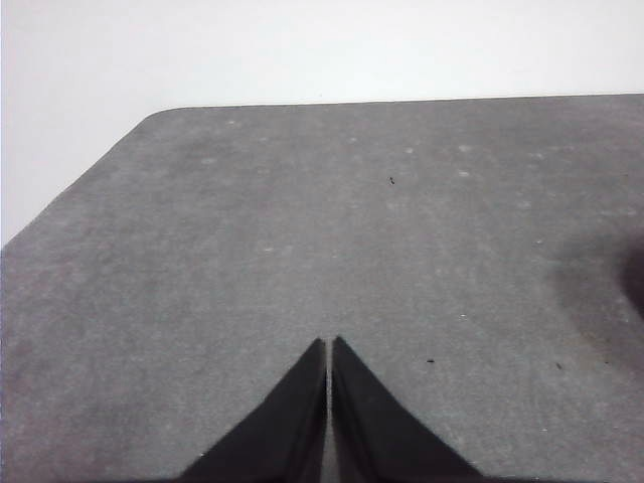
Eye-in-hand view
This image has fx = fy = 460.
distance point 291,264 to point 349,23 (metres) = 0.43
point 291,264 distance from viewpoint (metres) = 0.36
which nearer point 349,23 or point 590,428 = point 590,428
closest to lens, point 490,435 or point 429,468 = point 429,468
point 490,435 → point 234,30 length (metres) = 0.61
